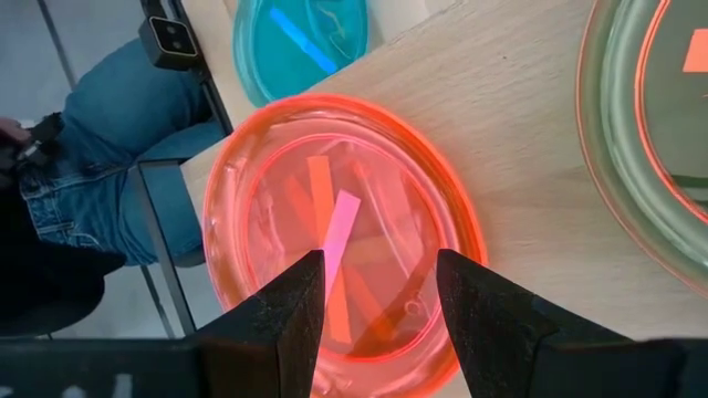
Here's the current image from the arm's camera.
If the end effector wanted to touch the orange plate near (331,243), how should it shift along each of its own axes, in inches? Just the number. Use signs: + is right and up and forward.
(-0.8, -1.1, 2.6)
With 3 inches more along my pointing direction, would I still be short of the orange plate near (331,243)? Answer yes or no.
no
